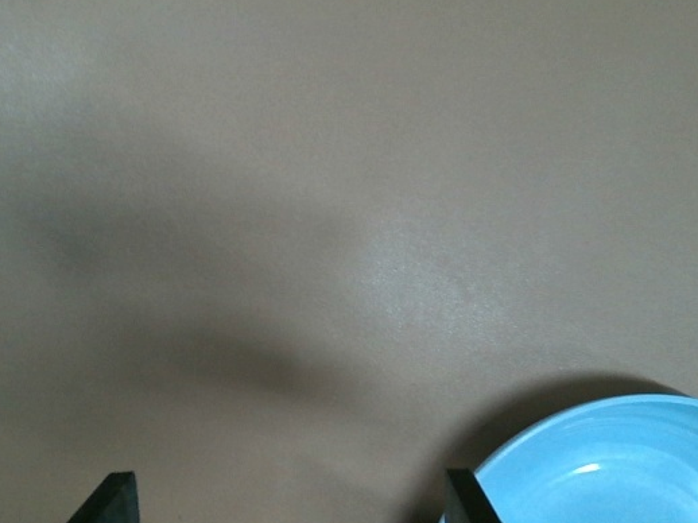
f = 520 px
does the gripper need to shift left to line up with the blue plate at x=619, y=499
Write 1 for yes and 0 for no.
0
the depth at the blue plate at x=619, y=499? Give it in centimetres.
Roughly 24.0 centimetres.
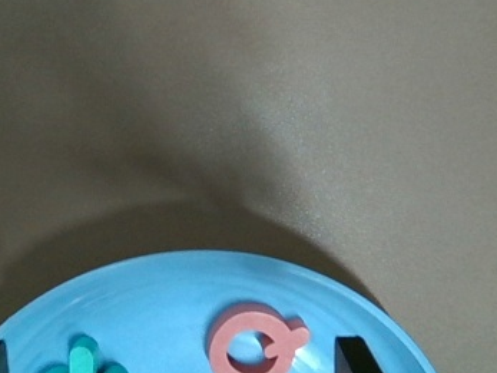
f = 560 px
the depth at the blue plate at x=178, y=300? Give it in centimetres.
Roughly 20.2 centimetres.
